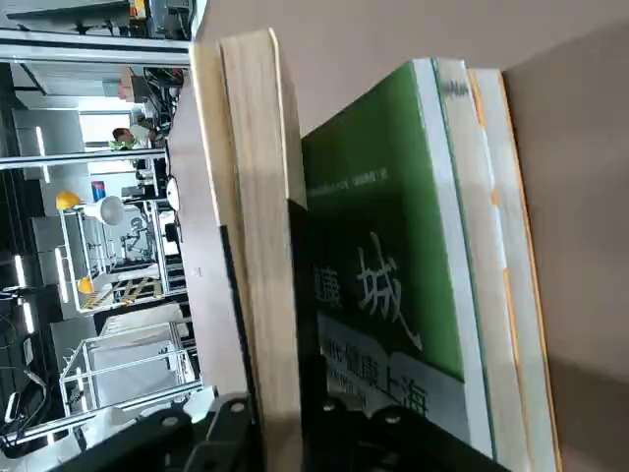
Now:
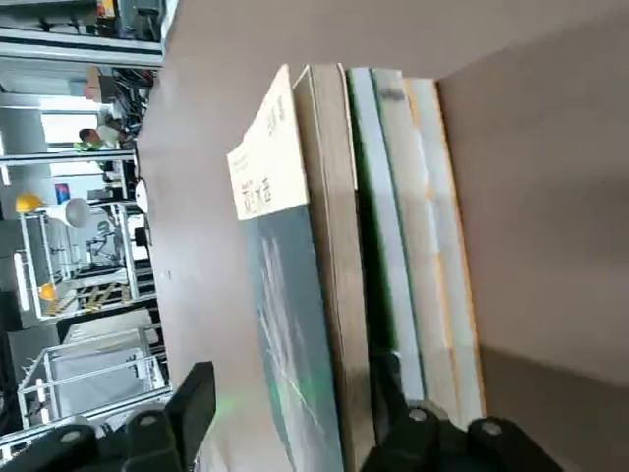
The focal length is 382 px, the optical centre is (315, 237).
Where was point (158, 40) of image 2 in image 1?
[188, 38]
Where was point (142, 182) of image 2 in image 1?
[172, 179]
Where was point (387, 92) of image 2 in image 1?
[450, 85]
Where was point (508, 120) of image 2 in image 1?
[599, 115]
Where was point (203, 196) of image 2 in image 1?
hidden
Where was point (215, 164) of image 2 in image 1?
hidden
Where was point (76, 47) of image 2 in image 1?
[109, 49]
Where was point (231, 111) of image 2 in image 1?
hidden
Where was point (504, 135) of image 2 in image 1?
[593, 133]
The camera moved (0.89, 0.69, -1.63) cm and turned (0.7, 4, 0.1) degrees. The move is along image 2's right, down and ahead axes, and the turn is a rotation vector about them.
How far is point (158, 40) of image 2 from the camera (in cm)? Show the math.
Match in image 1: (188, 38)
Lens distortion: small
Corrected for the turn = (188, 38) rotated by (-0.7, -4, -0.1) degrees = (158, 39)
Disparity in y = 39 − 40 = -1 px, too small to triangulate
Depth ≈ 78.9 cm
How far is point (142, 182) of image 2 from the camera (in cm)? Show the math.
Match in image 1: (172, 179)
Lens distortion: small
Corrected for the turn = (172, 179) rotated by (-0.7, -4, -0.1) degrees = (141, 182)
Disparity in x = 141 − 142 = -1 px, too small to triangulate
Depth ≈ 156.2 cm
